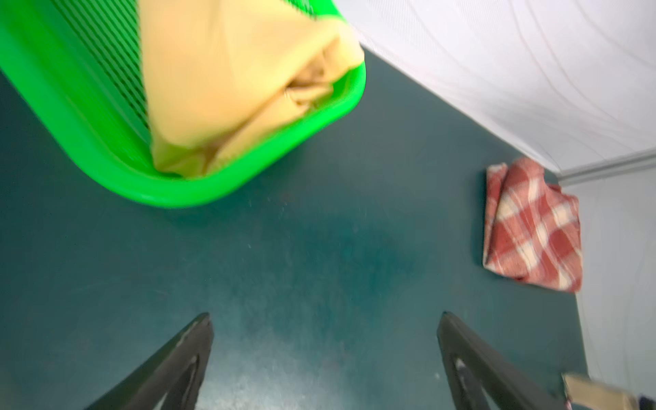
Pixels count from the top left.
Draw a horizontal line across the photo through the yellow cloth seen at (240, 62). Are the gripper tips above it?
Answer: no
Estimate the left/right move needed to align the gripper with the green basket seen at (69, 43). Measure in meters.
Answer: left 0.247
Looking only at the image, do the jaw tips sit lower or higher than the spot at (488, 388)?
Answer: higher
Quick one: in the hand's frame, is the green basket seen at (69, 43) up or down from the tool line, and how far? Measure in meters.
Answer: up 0.114
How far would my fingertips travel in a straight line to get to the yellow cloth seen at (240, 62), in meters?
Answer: 0.198
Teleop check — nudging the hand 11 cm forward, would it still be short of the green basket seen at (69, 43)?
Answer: yes
